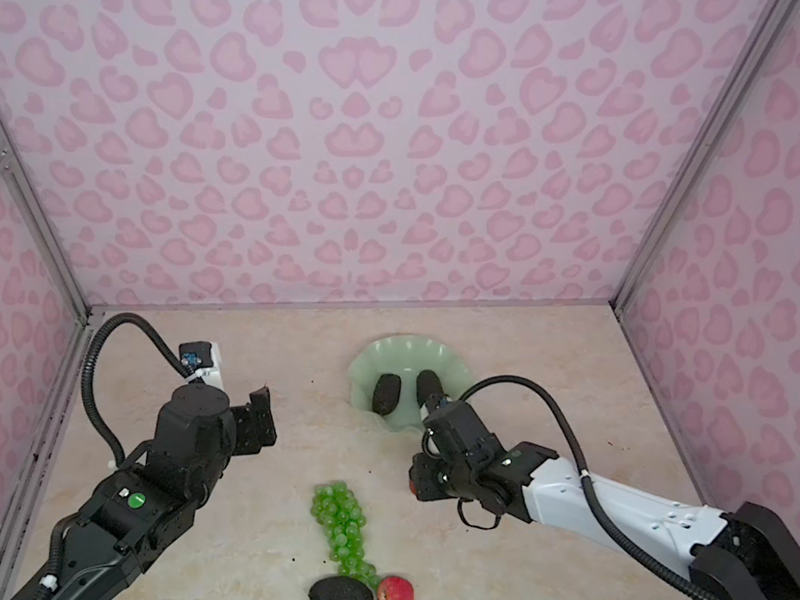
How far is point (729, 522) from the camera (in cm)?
47.0
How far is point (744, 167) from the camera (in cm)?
91.3
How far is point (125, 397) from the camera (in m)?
1.090
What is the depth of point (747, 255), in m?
0.915
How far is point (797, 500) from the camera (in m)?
0.833
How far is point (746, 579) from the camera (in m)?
0.433
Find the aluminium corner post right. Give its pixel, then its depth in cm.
(730, 97), 89.1 cm
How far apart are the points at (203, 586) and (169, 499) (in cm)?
40.4
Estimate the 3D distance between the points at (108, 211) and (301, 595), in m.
0.777
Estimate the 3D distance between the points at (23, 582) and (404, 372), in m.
0.729
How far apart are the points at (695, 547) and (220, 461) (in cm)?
44.3
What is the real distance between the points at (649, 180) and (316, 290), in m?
0.672
